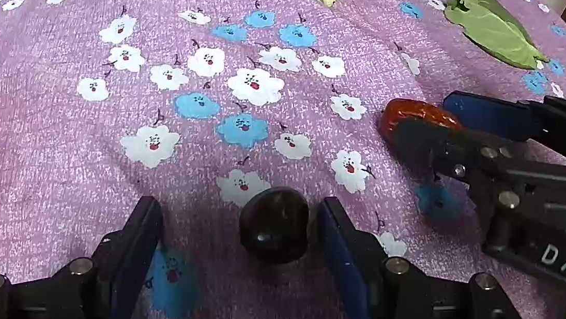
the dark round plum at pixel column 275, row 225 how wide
I'd put it at 2.5 cm.
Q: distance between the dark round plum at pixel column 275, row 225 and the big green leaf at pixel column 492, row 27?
25.7 cm or so.
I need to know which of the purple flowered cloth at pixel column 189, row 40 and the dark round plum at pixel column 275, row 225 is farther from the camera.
It would be the purple flowered cloth.
